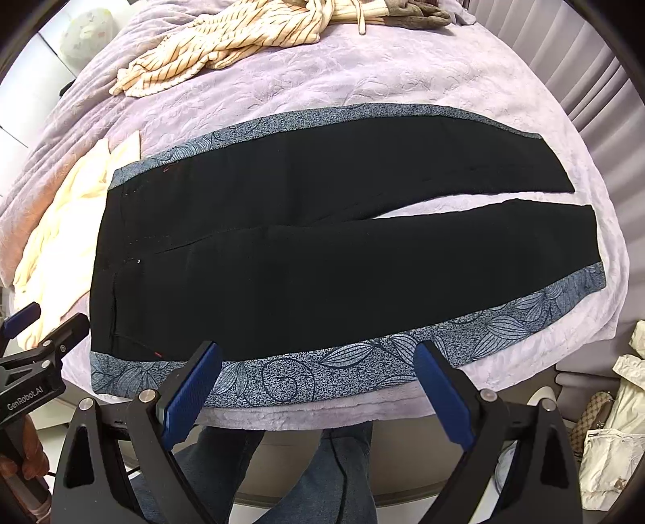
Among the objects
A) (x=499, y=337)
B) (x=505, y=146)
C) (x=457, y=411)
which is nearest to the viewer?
(x=457, y=411)

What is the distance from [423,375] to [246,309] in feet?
0.578

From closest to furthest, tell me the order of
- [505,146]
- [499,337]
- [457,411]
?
[457,411], [499,337], [505,146]

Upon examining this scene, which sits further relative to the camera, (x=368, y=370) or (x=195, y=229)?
(x=195, y=229)

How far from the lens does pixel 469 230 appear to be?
0.215 metres

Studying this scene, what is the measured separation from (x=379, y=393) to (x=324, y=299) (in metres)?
0.106

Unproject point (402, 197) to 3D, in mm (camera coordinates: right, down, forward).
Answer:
(92, -82, 251)

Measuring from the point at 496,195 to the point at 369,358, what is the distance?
248 millimetres

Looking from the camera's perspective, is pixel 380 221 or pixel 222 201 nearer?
pixel 380 221

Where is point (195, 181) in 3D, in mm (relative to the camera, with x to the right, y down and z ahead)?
(-159, -119, 282)

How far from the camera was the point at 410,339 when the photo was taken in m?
0.208

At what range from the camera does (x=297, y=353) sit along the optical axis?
218 millimetres

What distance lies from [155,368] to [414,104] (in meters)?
0.491

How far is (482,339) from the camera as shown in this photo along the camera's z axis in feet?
0.680

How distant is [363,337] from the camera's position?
213 millimetres

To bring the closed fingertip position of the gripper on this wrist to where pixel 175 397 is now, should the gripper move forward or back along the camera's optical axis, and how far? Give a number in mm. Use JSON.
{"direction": "back", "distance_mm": 59}

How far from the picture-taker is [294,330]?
0.726ft

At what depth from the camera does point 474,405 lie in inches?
2.45

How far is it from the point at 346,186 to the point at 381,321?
5.82 inches

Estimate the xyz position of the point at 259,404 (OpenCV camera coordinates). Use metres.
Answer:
(-0.056, 0.129, 0.214)

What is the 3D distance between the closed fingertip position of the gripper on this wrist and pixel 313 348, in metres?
0.093

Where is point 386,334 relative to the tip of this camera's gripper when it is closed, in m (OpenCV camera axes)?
(0.060, 0.018, 0.082)

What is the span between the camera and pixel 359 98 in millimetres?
295

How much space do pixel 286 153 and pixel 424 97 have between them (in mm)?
243

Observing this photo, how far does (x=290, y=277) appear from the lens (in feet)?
0.745

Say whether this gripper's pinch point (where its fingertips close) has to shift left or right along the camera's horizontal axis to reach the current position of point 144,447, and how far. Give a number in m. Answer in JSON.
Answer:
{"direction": "left", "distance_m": 0.050}
